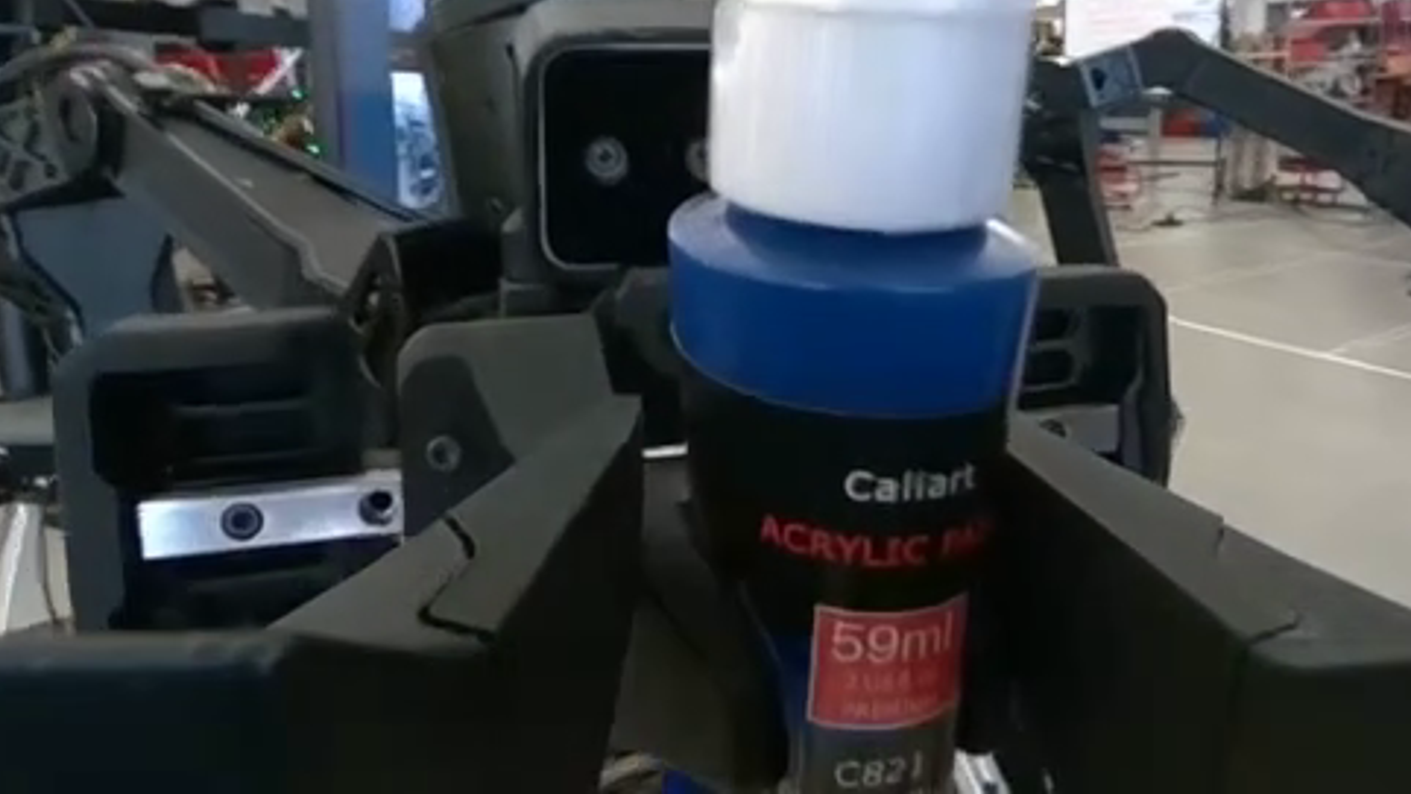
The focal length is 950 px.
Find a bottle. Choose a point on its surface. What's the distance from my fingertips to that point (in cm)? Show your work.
Where the fingertips would meet: pixel (804, 441), depth ≈ 11.0 cm
Bottle: pixel (856, 276), depth ≈ 7.1 cm
Ahead = object depth - fingertip depth = 7.1 - 11.0 = -3.9 cm
Right of the fingertips ≈ 0.0 cm
Down from the fingertips ≈ -1.9 cm
Straight-line distance = sqrt(ahead^2 + right^2 + down^2) = sqrt((-3.9)^2 + 0.0^2 + (-1.9)^2) = 4.3 cm
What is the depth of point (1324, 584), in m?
0.065
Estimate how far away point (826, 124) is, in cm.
7.1
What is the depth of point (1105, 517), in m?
0.076
